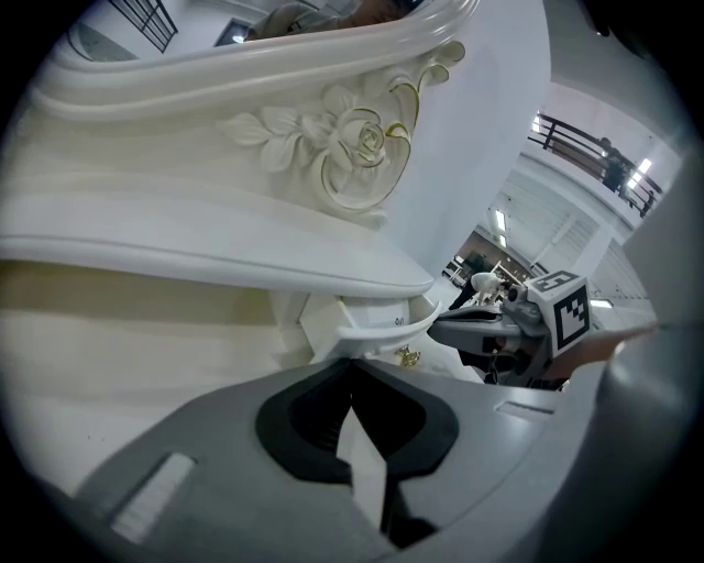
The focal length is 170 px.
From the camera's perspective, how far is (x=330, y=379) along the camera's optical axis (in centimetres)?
7.9

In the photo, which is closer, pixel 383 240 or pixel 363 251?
pixel 363 251

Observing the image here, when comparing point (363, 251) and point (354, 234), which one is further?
point (354, 234)

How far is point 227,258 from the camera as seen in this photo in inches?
2.50

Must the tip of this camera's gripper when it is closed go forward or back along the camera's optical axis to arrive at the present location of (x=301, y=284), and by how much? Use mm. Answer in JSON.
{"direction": "back", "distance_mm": 26}

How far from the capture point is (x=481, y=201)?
0.45m

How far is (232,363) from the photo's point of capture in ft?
0.34

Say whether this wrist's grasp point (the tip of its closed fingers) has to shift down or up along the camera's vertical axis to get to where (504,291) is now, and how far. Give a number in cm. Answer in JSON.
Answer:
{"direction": "down", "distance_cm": 16.3}

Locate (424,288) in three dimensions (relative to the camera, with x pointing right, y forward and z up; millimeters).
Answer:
(80, 173, -11)

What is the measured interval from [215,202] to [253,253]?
0.07m

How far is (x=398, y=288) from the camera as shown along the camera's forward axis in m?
0.13

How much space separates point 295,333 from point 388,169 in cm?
23.4

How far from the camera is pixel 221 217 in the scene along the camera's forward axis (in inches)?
3.44

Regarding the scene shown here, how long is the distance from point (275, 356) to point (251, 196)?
155 mm

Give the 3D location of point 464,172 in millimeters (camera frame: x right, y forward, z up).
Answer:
(261, 299, 247)

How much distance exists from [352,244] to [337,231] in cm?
2.6

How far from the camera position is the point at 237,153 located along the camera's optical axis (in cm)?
11.3

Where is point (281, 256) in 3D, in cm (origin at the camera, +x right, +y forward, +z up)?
(-3.8, 8.5, 1.2)

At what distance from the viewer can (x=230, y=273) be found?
64mm

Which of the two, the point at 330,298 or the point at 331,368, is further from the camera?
the point at 330,298

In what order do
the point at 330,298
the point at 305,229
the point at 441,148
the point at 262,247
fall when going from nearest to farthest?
the point at 262,247
the point at 330,298
the point at 305,229
the point at 441,148

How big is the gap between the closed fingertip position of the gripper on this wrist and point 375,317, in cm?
3.1

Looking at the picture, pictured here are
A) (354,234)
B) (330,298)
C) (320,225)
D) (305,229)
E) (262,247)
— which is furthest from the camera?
(354,234)

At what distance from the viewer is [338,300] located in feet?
0.36

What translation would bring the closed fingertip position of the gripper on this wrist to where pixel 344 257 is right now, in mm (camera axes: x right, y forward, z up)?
(-13, 16, 69)

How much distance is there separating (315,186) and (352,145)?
61 millimetres

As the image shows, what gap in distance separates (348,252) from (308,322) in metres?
0.07
